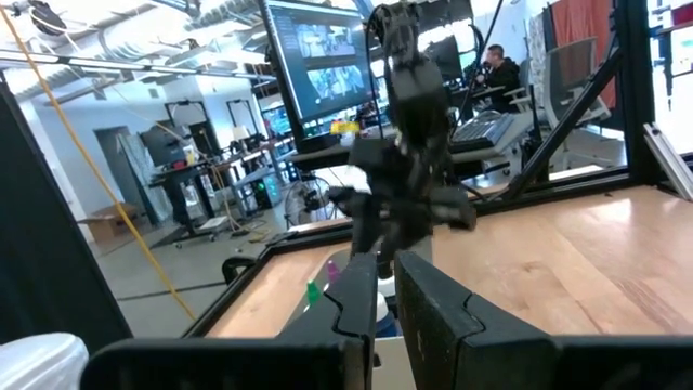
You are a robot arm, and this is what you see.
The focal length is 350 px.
| the surface at (76, 83) → the surface at (662, 300) length | 5.7 m |
| line length the surface at (93, 196) to the surface at (274, 187) | 2.5 m |
| Euclidean distance the surface at (53, 341) to the surface at (637, 294) | 1.6 m |
